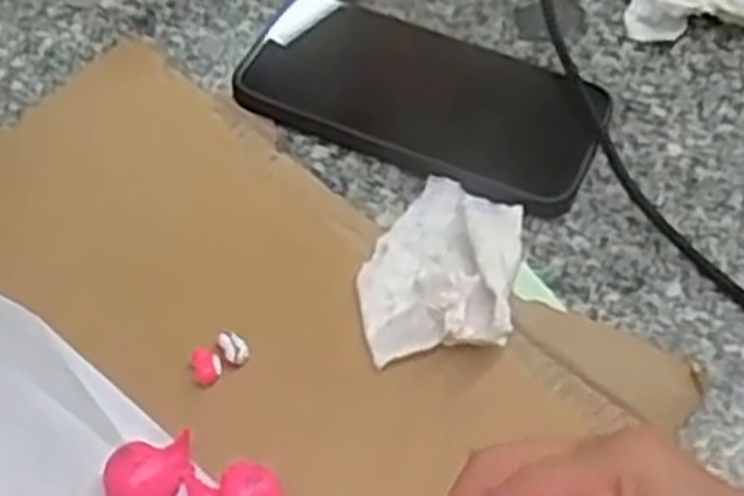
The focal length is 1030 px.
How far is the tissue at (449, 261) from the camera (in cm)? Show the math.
Edges: (431, 176), (431, 350)
Physical span ≈ 7.1 cm
Apparent span = 350 - 176 = 174 px
Depth = focal length * physical span / apparent span = 1030 * 7.1 / 174 = 42.0 cm
